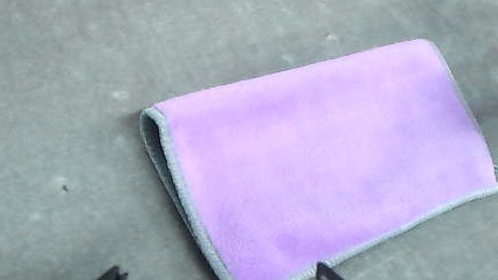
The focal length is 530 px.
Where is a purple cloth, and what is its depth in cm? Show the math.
Pixel: (292, 168)
Endpoints: (281, 73), (365, 247)
Size in pixels = sqrt((365 - 281)**2 + (247 - 73)**2) = 193 px
True size ~ 12.2 cm
Depth = focal length * true size / size in pixels = 530 * 12.2 / 193 = 33.5 cm
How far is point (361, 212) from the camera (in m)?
0.33
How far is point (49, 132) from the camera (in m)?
0.30
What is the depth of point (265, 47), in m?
0.38
